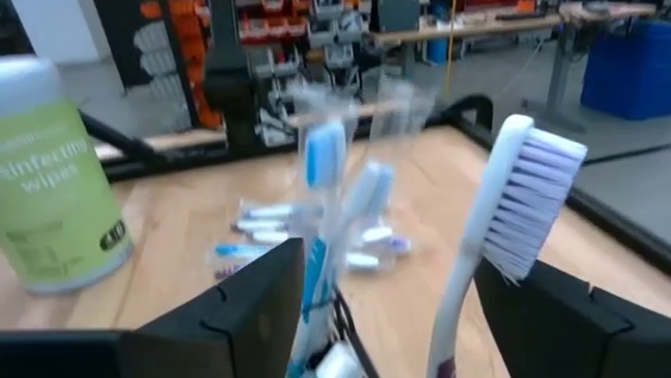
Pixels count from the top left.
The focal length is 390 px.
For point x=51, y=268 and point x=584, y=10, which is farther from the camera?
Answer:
point x=584, y=10
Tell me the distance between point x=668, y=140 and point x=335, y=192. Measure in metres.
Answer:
3.05
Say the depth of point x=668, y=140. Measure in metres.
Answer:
2.34
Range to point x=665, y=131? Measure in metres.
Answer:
2.44
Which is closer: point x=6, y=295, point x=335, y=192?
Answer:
point x=335, y=192
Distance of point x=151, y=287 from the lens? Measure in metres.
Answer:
0.39
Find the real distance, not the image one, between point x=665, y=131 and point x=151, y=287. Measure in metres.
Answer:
3.18
